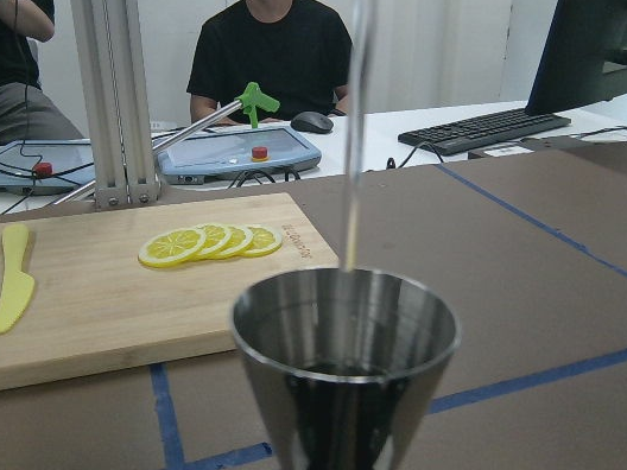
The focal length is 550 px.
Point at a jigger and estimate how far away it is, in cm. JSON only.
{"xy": [347, 351], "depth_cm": 13.9}
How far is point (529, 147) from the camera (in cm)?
94.3
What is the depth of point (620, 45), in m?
0.933
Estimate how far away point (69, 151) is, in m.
1.061
